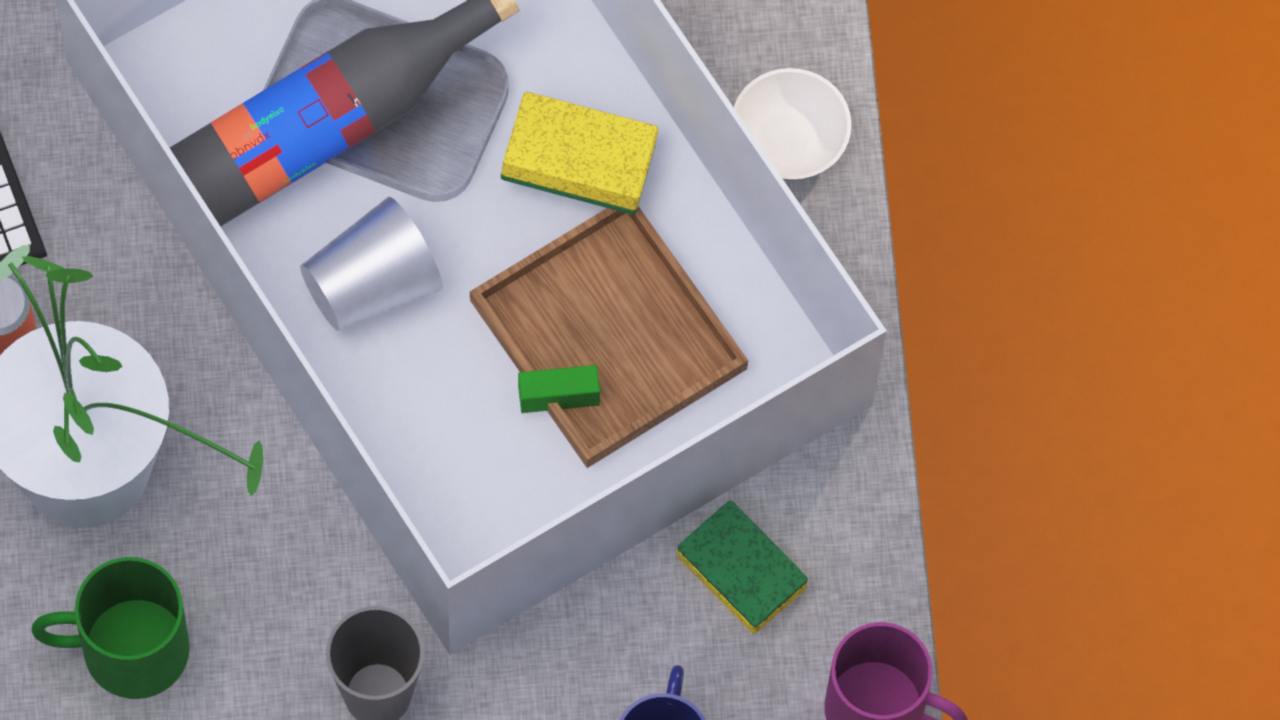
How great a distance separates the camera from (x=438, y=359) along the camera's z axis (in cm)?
453.5

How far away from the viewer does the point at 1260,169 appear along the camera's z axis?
5.400 m

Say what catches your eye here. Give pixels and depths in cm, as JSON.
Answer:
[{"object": "cup", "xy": [375, 662], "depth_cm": 443.9}, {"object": "bottle", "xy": [325, 107], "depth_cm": 450.9}]

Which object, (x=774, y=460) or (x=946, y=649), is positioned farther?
(x=946, y=649)

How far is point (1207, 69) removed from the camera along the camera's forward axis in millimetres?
5435

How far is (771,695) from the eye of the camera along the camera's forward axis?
4.446 metres

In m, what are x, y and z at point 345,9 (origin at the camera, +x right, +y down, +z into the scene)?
(-0.243, -0.289, 4.637)

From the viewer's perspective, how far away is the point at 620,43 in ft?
15.209

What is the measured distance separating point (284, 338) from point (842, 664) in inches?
19.99

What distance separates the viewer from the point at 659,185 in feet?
15.067

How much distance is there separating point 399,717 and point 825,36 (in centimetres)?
68.3

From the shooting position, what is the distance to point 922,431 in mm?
5298

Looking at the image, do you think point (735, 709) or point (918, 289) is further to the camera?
point (918, 289)

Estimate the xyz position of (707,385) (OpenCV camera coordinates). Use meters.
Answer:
(0.054, 0.020, 4.510)

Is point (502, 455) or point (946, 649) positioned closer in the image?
point (502, 455)

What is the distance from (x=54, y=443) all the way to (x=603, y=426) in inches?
17.77

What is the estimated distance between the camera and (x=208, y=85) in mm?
4614

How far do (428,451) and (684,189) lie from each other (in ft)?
1.010
